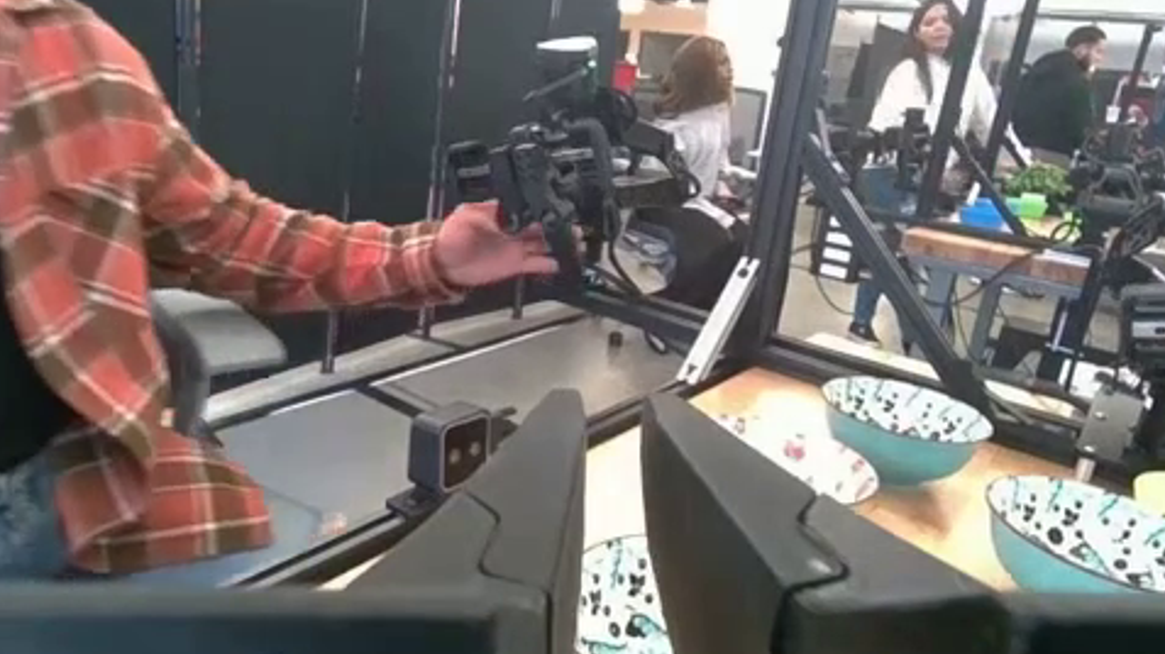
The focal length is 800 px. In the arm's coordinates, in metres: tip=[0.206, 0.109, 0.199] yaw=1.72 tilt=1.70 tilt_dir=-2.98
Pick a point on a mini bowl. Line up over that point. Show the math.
Mini bowl: pixel (621, 618)
Where the gripper would land: below the image
Offset right in the image ≈ 0.055 m
Offset up in the image ≈ 0.236 m
Image right, in the arm's axes = (cos(yaw), sin(yaw)) = (cos(1.72), sin(1.72)) = (-0.149, 0.989)
Image up, in the arm's axes = (-sin(yaw), cos(yaw)) = (-0.989, -0.149)
Move = offset right × image right + offset up × image up = 0.055 × (-0.149, 0.989) + 0.236 × (-0.989, -0.149) = (-0.242, 0.019) m
Target = tip + move = (0.206, 0.109) + (-0.242, 0.019) = (-0.036, 0.128) m
Distance to move = √((-0.242)² + 0.019²) = 0.243 m
Lined up before moving (within 0.02 m)? 0.243 ≥ 0.02, so no
